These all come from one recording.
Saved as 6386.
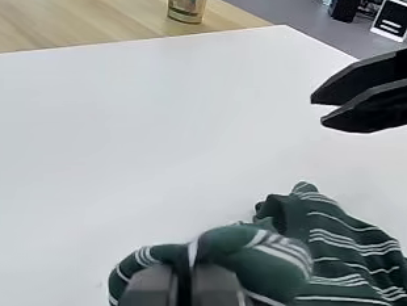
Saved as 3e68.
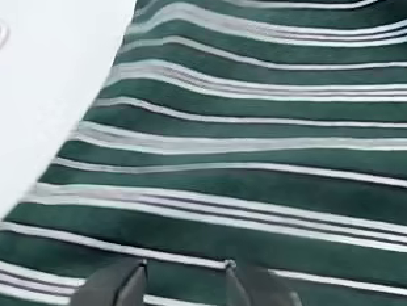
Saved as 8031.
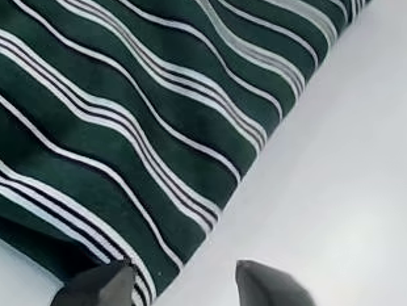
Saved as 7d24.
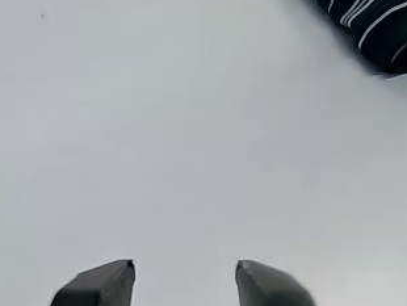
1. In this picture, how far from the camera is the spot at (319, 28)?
255 millimeters.
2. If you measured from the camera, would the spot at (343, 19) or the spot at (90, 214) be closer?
The spot at (90, 214).
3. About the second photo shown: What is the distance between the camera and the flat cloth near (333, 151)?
156 millimeters.
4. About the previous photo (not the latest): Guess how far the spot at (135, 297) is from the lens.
118 millimeters.
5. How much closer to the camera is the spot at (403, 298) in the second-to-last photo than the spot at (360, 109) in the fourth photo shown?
71 millimeters.
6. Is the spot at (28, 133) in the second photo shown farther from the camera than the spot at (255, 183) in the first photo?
No.
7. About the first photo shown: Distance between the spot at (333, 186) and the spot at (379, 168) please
85 millimeters.
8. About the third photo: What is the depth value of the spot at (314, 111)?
198 millimeters.
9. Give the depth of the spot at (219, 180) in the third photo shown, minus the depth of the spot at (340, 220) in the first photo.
-172 millimeters.
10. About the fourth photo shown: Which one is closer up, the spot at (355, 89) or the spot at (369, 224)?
The spot at (369, 224).
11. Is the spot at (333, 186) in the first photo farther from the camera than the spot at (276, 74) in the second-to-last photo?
Yes.
